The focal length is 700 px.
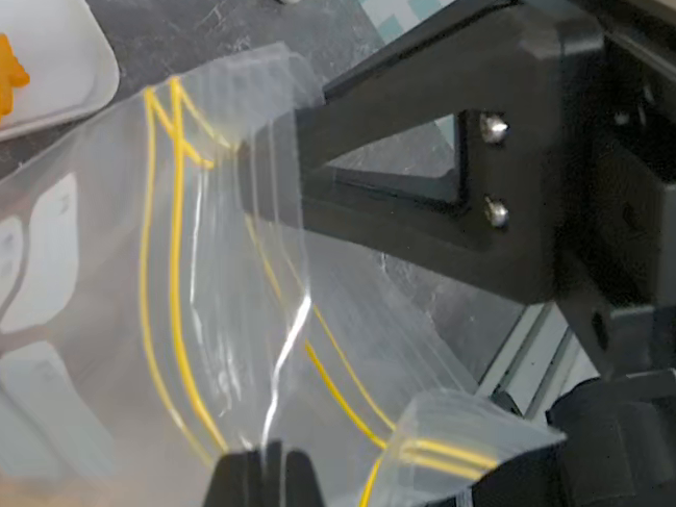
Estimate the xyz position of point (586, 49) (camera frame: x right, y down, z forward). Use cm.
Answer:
(5.0, -4.0, 14.6)

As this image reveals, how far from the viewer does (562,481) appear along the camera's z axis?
0.419 metres

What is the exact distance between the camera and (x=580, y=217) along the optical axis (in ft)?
0.555

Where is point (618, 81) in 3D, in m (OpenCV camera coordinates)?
(0.058, -0.035, 0.151)

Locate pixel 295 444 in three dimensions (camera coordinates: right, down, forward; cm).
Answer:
(-1.6, 5.5, 24.3)

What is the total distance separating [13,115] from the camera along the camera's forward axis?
33.6cm

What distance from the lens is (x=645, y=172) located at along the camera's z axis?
0.473 feet

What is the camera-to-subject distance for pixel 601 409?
413 mm

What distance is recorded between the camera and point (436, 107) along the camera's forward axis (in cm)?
15.8

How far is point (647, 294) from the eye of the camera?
0.512 ft

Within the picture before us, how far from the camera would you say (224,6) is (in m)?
0.515

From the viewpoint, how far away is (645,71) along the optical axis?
0.143m
